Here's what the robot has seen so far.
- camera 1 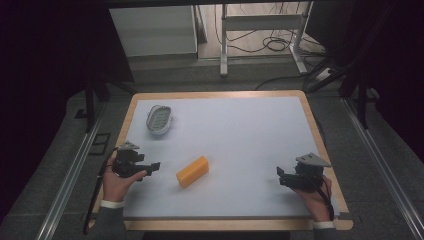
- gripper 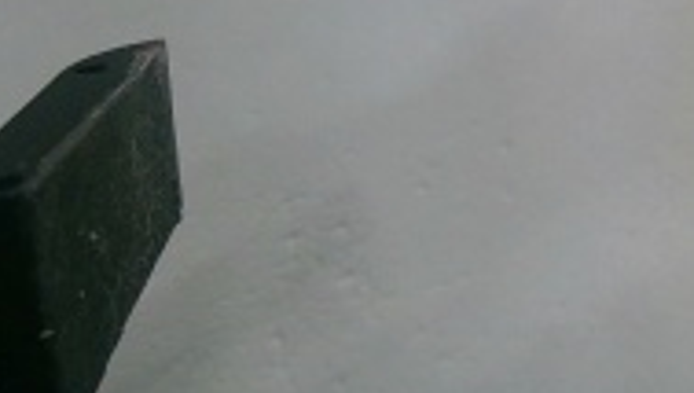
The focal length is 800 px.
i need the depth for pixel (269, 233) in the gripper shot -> 5.8 inches.
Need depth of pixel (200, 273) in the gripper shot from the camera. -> 5.6 inches.
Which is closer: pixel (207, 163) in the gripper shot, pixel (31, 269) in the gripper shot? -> Pixel (31, 269) in the gripper shot.
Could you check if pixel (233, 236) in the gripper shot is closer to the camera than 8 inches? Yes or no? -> Yes.
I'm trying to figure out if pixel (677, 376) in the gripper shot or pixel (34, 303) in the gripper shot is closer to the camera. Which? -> Pixel (34, 303) in the gripper shot.
